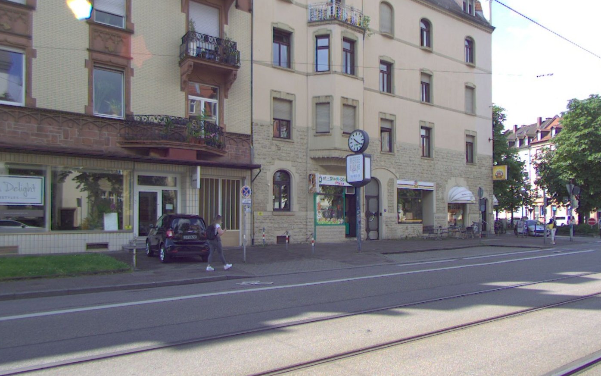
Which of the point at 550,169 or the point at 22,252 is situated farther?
the point at 550,169

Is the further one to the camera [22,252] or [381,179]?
[381,179]

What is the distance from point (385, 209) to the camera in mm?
25760

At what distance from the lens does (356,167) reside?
1833cm

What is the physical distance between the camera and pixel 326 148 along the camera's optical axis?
72.4 ft

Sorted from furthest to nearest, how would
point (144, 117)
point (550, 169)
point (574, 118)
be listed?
point (550, 169), point (574, 118), point (144, 117)

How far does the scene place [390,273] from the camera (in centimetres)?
1166

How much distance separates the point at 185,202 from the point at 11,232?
6460 mm

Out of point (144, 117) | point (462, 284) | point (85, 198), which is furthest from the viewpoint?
point (85, 198)

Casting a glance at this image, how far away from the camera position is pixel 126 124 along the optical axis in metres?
16.8

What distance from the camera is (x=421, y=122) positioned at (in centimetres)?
2833

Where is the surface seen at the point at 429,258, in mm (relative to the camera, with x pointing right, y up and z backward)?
(5015, -2654, -16696)

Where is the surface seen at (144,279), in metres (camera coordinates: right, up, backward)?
(-3.83, -2.15, -10.22)

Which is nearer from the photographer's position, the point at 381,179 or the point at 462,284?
the point at 462,284

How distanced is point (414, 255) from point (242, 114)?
9928 mm

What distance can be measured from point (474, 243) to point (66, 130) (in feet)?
67.4

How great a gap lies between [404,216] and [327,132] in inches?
328

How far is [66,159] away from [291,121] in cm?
1068

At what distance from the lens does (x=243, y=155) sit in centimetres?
2000

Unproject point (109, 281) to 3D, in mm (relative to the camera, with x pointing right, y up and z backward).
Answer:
(-4562, -2140, -9859)

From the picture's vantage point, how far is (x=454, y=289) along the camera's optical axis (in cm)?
863

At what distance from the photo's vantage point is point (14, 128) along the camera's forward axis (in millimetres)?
14531

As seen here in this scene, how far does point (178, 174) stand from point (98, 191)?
18.1 feet
